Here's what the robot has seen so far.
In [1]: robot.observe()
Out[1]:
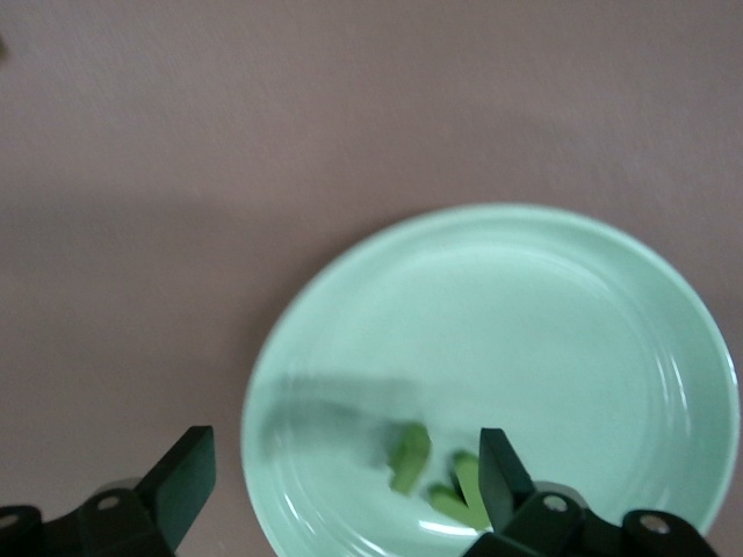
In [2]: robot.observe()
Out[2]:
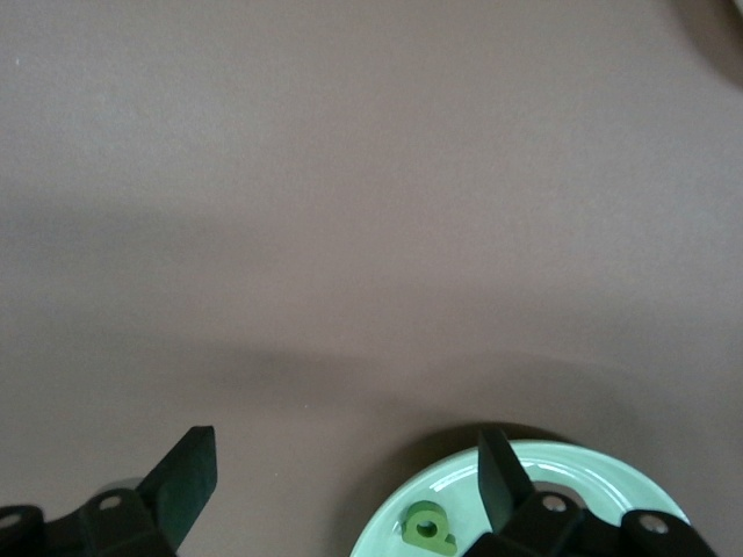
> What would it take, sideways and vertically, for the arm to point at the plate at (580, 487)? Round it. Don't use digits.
Thirteen centimetres to the right and six centimetres down
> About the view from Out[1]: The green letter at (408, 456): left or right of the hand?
Right
